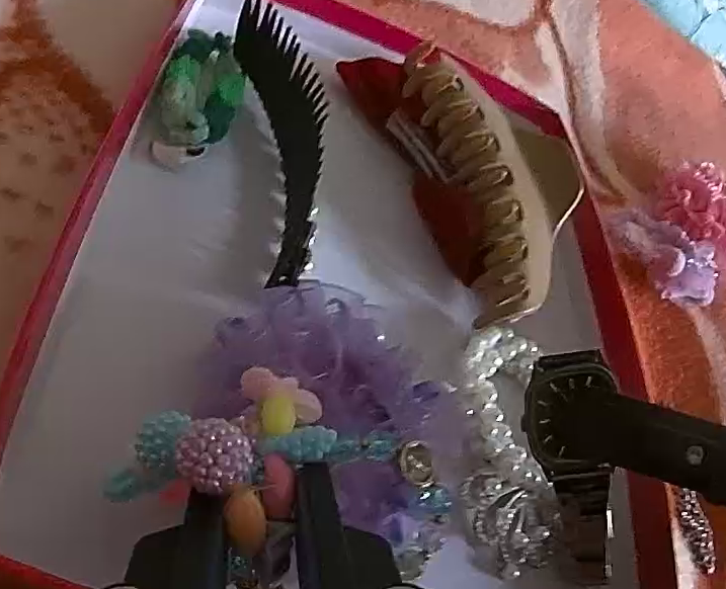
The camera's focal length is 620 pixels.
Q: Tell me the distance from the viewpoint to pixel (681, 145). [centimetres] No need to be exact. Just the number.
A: 48
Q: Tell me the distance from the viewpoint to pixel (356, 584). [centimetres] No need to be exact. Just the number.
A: 8
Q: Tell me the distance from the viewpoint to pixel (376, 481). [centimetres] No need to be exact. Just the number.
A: 14
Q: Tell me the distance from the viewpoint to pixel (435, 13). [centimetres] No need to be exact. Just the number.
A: 39
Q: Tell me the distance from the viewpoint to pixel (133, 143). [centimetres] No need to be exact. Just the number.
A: 20
